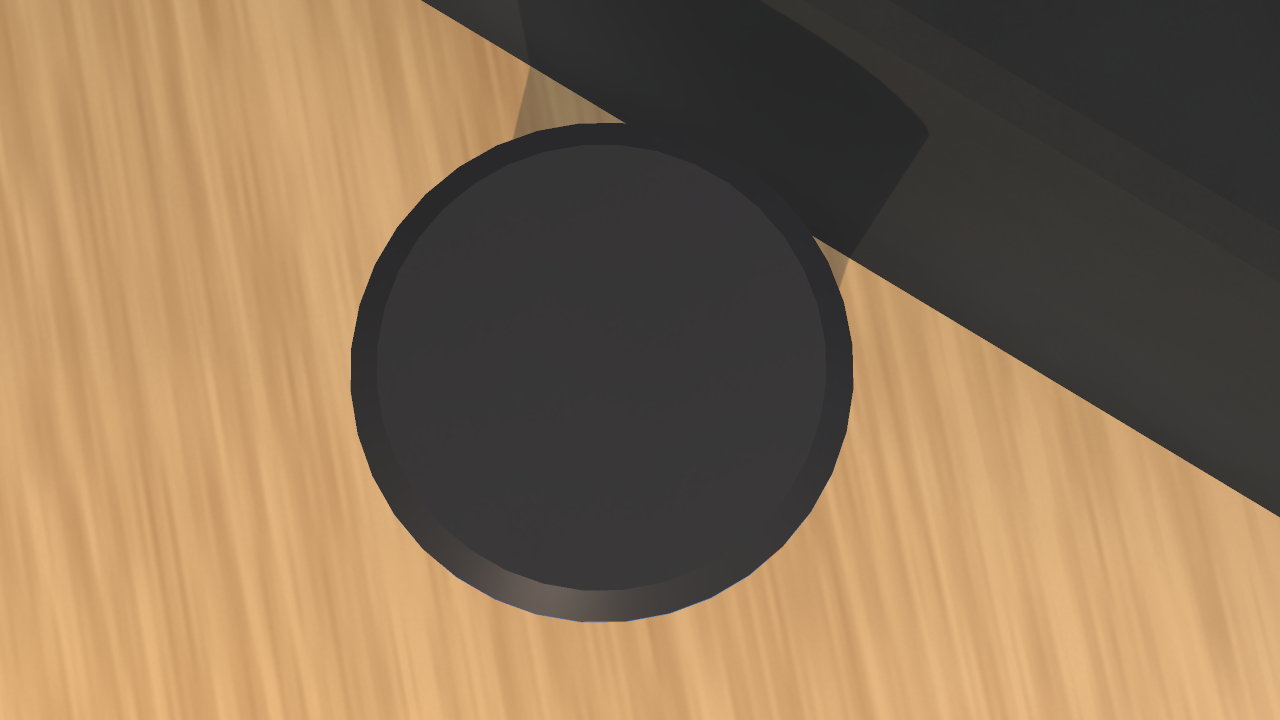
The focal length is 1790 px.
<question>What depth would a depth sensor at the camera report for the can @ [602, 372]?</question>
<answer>Approx. 23.0 cm</answer>
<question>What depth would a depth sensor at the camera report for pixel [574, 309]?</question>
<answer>Approx. 23.1 cm</answer>
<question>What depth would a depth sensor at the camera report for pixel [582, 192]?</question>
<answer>Approx. 23.3 cm</answer>
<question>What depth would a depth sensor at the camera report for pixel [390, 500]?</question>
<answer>Approx. 23.2 cm</answer>
